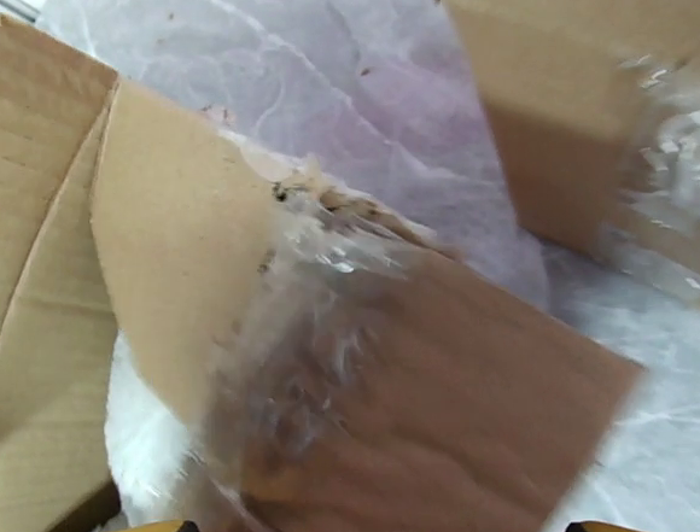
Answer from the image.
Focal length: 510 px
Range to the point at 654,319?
About 7.8 inches
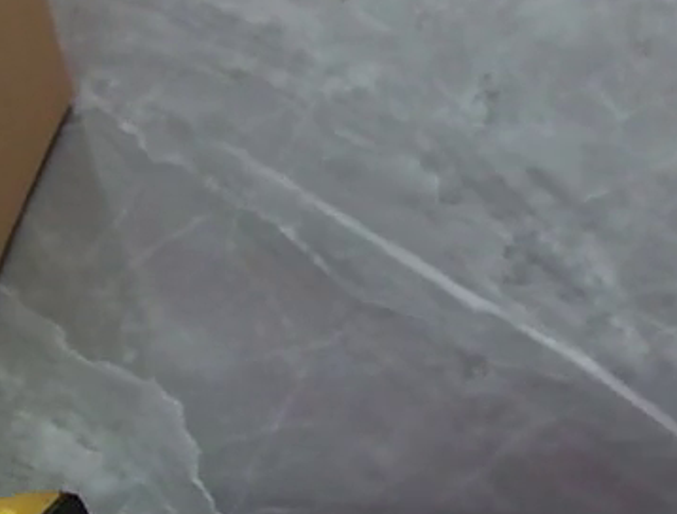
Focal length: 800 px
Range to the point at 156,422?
About 9.0 inches
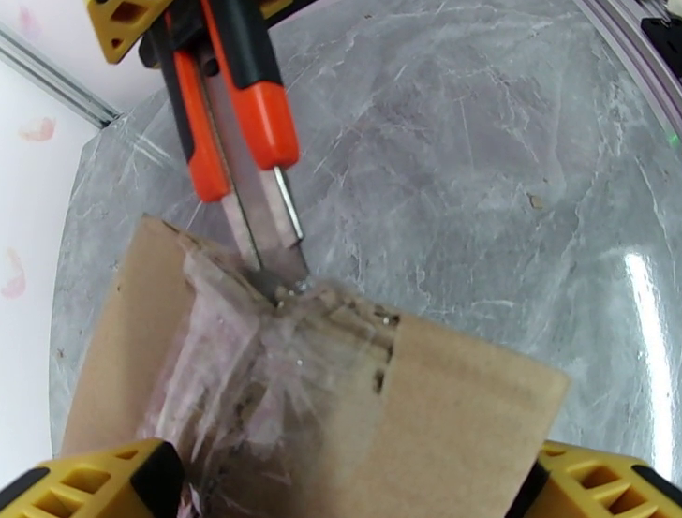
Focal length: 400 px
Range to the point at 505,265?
About 9.0 inches
